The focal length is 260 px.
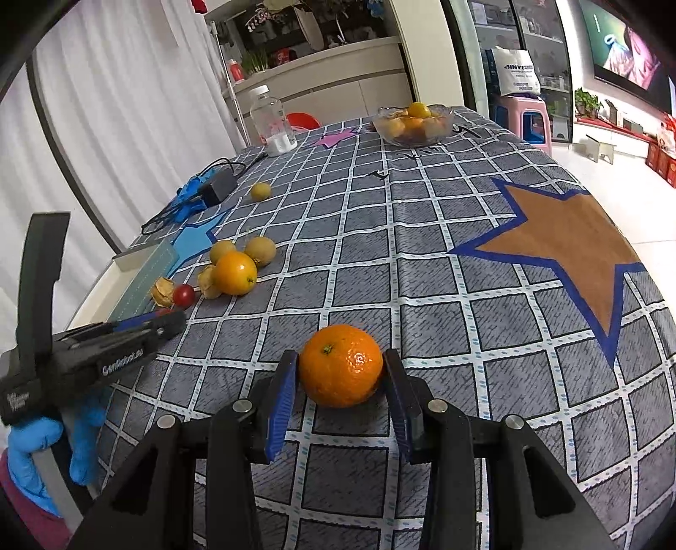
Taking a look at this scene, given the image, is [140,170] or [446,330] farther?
[140,170]

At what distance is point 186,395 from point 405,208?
23.0cm

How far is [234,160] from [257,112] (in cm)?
22.1

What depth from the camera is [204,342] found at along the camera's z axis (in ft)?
0.580

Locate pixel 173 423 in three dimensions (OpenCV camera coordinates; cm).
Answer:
(-5.2, 4.2, 6.1)

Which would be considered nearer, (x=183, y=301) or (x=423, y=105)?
(x=183, y=301)

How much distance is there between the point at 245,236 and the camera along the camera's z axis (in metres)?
0.269

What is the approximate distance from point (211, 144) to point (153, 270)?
140.1 cm

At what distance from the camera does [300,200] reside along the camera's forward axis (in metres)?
0.288

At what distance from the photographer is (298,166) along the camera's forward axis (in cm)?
38.4

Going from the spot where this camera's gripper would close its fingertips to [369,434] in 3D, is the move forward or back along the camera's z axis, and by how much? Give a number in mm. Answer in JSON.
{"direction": "back", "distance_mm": 23}

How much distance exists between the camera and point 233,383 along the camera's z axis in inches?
5.71

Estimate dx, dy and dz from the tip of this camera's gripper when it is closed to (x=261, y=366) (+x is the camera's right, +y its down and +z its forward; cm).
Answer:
(-4.9, 1.0, 2.0)

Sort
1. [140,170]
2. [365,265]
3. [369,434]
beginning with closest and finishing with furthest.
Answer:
[369,434], [365,265], [140,170]

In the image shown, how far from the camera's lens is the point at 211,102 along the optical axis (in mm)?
1136

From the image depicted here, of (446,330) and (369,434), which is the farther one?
(446,330)

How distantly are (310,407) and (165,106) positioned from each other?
1472mm

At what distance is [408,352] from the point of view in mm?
129

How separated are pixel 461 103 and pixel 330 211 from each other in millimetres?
1446

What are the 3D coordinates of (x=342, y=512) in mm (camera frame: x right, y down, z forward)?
(1, 97, 83)

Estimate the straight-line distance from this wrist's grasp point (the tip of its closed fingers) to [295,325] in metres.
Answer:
0.047

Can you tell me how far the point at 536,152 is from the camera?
0.215m

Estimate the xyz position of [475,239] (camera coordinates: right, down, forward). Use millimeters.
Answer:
(98, -36, 170)

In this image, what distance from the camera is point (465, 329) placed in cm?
12.8

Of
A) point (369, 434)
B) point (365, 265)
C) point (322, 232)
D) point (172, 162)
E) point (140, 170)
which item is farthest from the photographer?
point (172, 162)

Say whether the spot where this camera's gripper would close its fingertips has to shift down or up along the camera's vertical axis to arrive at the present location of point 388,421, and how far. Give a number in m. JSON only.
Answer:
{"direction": "down", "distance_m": 0.024}

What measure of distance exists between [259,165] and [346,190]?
0.317 meters
